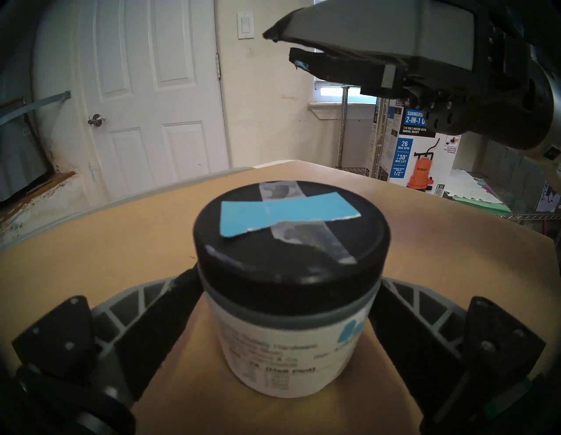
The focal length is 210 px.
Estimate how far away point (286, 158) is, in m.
1.054
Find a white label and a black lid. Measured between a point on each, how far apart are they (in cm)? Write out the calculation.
White label: pixel (281, 363), depth ~ 6.6 cm
Black lid: pixel (269, 275), depth ~ 5.1 cm
Offset in the image plane ~ 3.4 cm
Depth offset = 6.6 - 5.1 = 1.5 cm
Straight-line distance = sqrt(offset in the image plane**2 + depth offset**2) = sqrt(3.4**2 + 1.5**2) = 3.7 cm
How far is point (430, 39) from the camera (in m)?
0.059
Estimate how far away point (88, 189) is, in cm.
117.2
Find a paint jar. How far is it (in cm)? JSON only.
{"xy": [291, 289], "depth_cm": 5.1}
